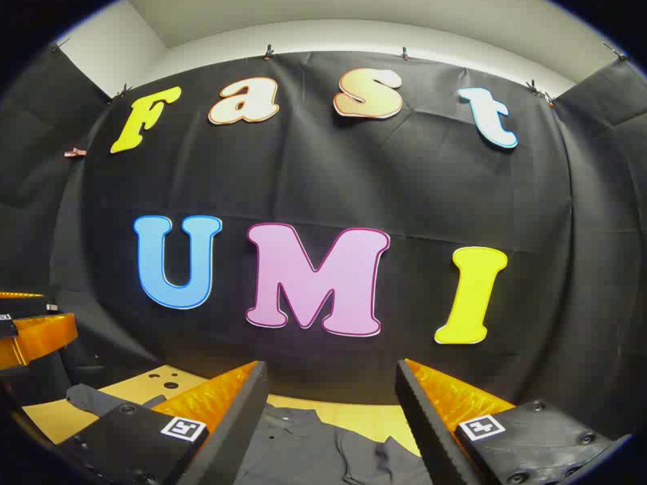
depth from camera for point column 475, row 194
Give it in inches. Format: JSON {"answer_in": 23.8}
How far is point column 304, row 175 from me, looking through this camera (inches)? Format: JSON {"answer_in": 25.3}
Estimate how far point column 192, row 215 lies from point column 304, row 175 in the physical scene. Give it in inches. Format: JSON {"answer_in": 13.2}
Would you say point column 491, row 165 lies more than 9.9 in from where the camera is? Format: JSON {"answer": true}
how far is it point column 491, row 165 to point column 524, row 206
Give it in inches. Format: JSON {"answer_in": 6.7}
Along the viewing direction, how far away is point column 524, row 206 (inches)? Format: JSON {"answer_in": 23.0}
Can you tell how far point column 192, row 215 is from the camera (inches)? Format: JSON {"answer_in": 26.0}
please estimate depth for point column 179, row 286
Give it in inches. Format: JSON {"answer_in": 25.7}
